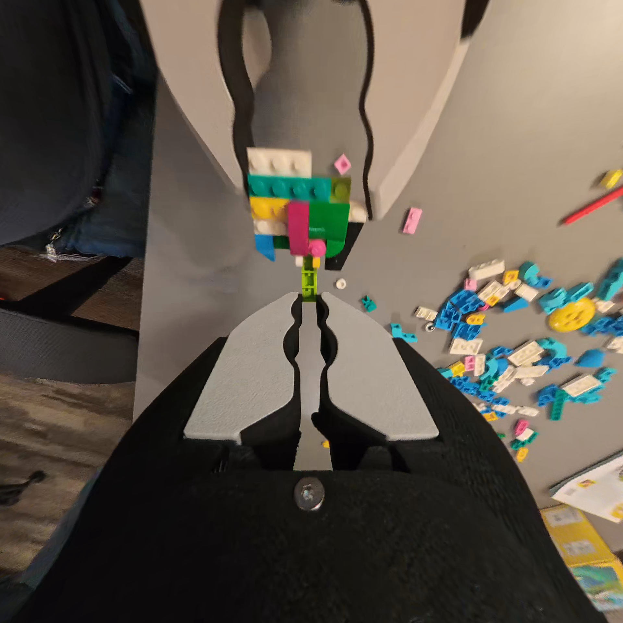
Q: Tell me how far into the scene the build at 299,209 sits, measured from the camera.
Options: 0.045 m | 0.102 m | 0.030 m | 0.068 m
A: 0.102 m
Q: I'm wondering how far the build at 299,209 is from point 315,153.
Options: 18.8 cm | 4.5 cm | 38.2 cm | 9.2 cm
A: 9.2 cm
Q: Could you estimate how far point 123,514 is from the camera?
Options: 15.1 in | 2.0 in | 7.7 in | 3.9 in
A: 2.0 in
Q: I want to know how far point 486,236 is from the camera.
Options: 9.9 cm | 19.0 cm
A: 19.0 cm
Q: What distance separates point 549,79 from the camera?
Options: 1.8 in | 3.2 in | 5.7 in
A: 5.7 in
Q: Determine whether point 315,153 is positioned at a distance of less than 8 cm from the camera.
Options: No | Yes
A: No
